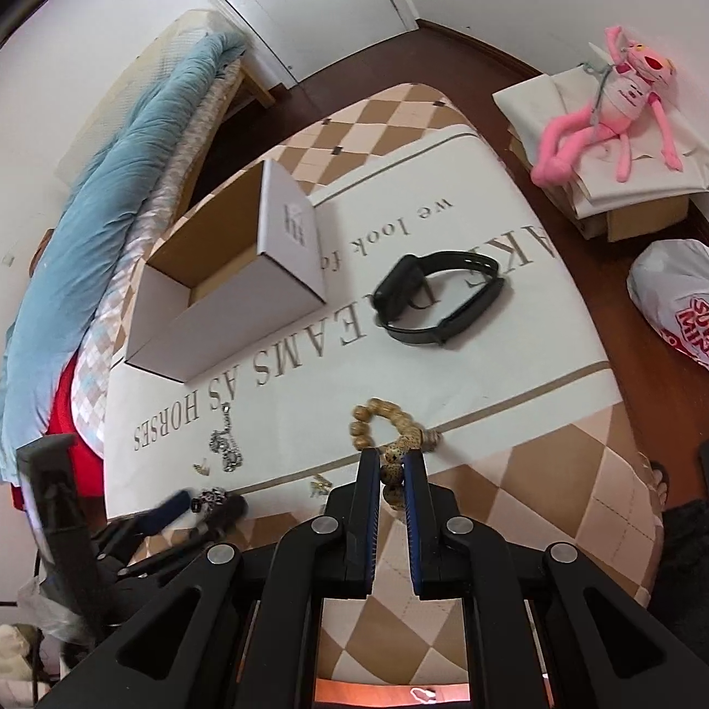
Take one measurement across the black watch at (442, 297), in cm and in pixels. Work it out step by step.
True size: about 5.5 cm
Edges: (402, 257), (470, 325)
Size in the image = sqrt((470 - 402)^2 + (325 - 257)^2) = 96 px
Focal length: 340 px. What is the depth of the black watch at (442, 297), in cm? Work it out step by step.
Depth = focal length * true size / size in the image = 340 * 5.5 / 96 = 19.5 cm
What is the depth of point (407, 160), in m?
0.255
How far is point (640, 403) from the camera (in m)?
0.494
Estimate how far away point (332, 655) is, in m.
0.165
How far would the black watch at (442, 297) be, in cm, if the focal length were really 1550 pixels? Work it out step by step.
Depth = focal length * true size / size in the image = 1550 * 5.5 / 96 = 88.8 cm
